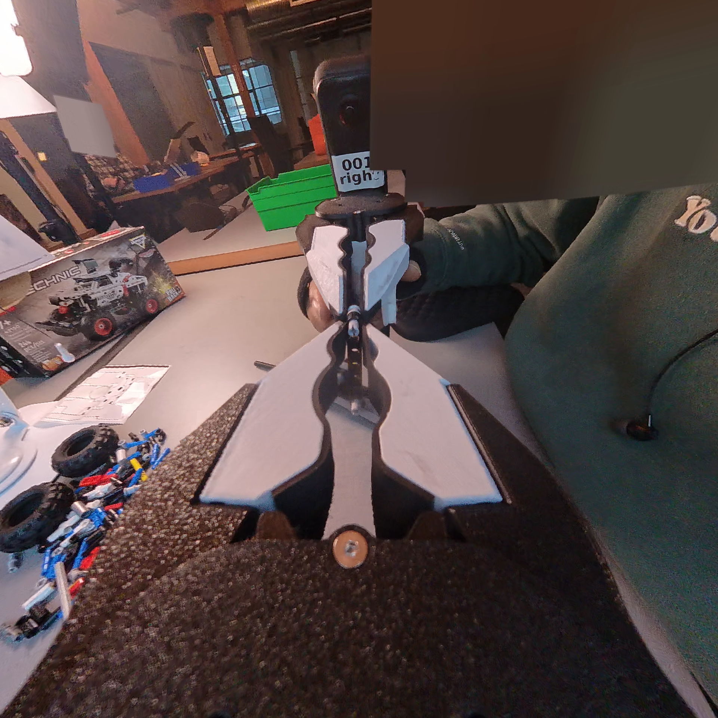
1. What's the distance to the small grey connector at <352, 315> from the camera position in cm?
14.7
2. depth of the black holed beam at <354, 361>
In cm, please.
14.3
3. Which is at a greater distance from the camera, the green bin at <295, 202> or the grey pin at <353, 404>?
green bin
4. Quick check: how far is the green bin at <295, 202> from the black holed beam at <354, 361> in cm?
72.4
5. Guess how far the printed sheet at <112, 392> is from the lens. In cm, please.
40.4
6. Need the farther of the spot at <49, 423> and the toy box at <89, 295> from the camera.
toy box at <89, 295>
